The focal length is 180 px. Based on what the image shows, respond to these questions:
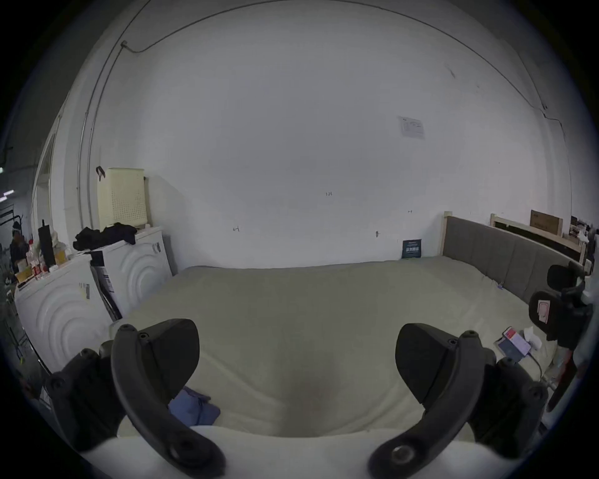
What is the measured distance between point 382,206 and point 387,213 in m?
0.065

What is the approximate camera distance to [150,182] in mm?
1097

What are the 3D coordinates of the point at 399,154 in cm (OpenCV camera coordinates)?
(70.6, -60.6, 102.9)

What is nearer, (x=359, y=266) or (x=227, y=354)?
(x=227, y=354)

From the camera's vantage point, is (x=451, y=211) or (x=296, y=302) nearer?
(x=296, y=302)

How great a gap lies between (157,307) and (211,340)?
0.435 metres

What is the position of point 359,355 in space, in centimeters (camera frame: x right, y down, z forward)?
(18.3, 35.1, 44.7)

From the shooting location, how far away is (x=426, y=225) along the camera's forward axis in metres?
1.148

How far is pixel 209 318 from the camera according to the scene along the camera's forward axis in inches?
25.08

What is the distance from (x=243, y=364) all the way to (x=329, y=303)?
435 mm

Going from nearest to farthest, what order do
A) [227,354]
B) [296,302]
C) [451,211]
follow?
[227,354]
[296,302]
[451,211]

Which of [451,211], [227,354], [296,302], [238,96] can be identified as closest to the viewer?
[227,354]

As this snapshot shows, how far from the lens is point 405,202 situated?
111.3cm

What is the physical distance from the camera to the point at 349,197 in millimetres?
1119

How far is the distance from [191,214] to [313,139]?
40.39 inches

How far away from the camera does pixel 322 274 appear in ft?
3.370

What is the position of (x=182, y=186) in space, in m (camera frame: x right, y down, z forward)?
(-0.884, -0.408, 1.111)

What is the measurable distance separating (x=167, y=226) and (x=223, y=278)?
2.396ft

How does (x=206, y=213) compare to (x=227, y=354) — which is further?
(x=206, y=213)

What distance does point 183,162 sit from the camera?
106.5 cm

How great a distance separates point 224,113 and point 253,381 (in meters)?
1.478

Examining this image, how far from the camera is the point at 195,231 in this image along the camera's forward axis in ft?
3.929

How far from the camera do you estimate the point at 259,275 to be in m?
1.050
